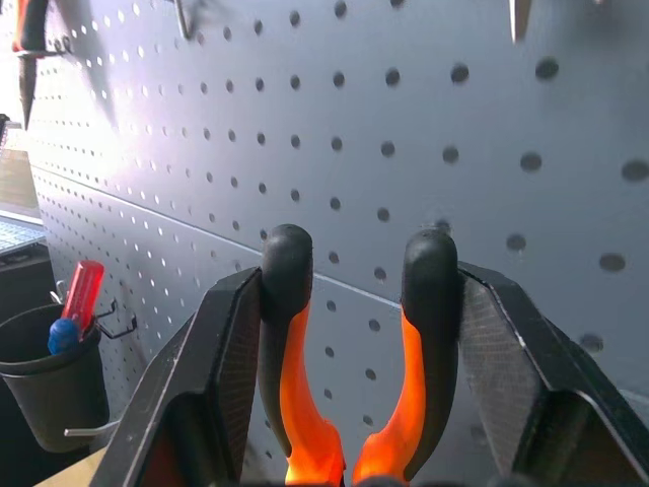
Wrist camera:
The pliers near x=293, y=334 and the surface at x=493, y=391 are 4.4 centimeters apart.
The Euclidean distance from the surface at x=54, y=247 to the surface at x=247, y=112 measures 50.5 centimeters.
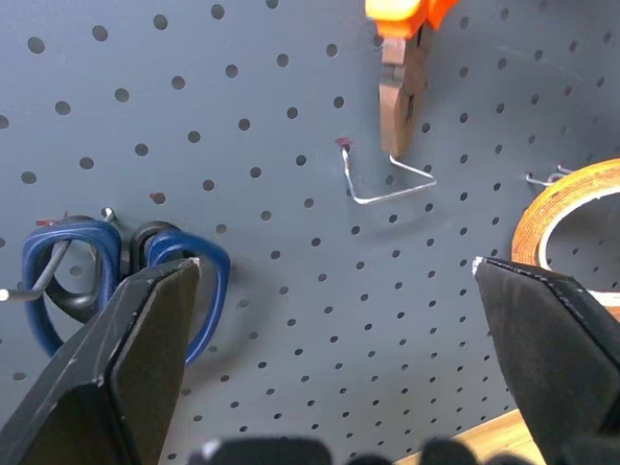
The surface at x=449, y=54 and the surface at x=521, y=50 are 5.2 centimeters apart.
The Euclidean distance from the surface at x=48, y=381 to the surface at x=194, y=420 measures 24.5 centimeters.
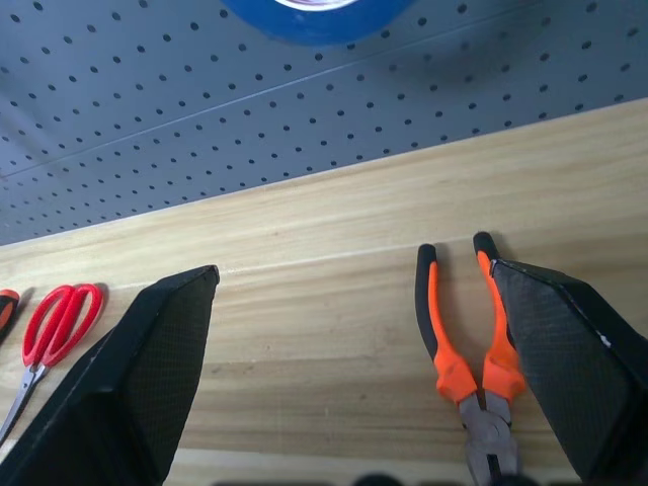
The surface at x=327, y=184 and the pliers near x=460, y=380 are 19.7 centimeters apart.
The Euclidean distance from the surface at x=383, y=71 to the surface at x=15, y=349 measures 42.2 centimeters.
